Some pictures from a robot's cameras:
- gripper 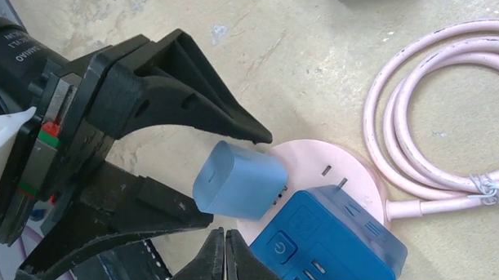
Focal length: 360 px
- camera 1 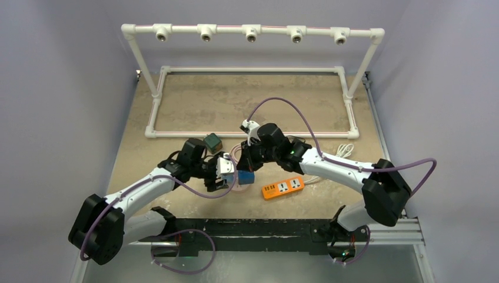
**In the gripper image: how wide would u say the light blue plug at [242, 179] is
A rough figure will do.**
2in

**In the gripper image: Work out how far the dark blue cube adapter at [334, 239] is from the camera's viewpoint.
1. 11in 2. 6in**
2. 6in

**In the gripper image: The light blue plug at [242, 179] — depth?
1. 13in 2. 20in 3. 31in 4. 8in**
4. 8in

